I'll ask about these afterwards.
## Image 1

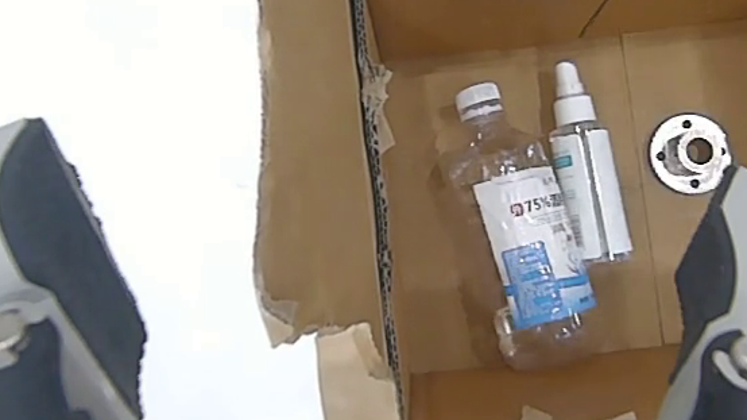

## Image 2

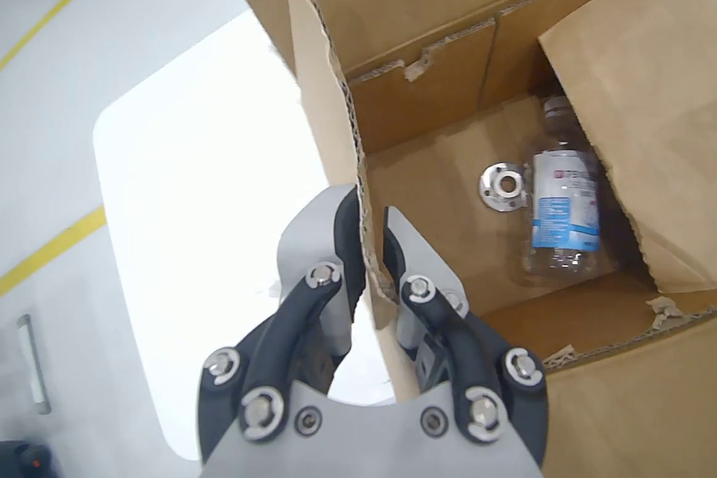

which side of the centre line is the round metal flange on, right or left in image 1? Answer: right
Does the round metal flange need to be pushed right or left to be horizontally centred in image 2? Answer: left
